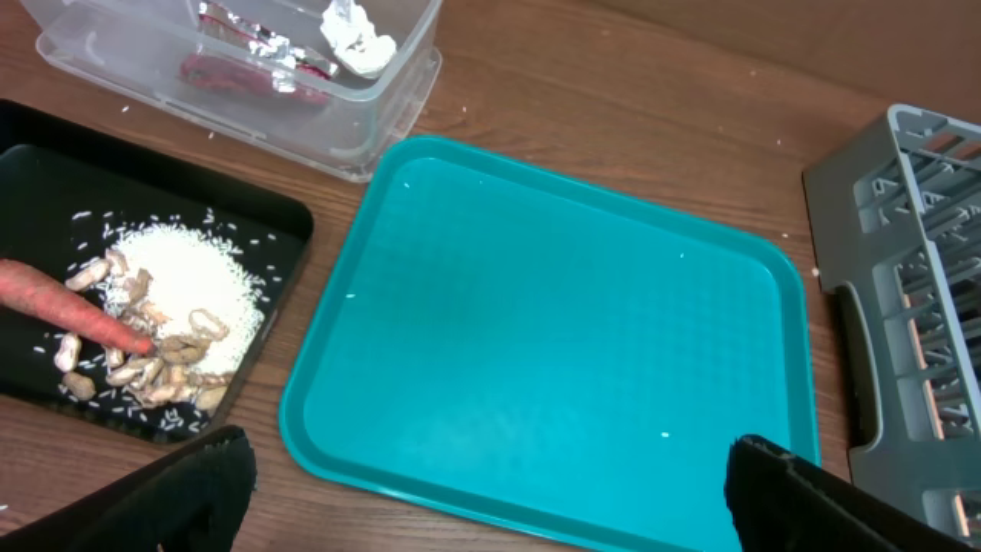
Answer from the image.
Input: I need to center on the carrot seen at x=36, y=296. Shift left or right?
Output: left
Input: Sideways and up-down adjustment to point the claw at the red-silver wrapper? Answer in centimetres.
Output: 20.9 to the left, 4.6 up
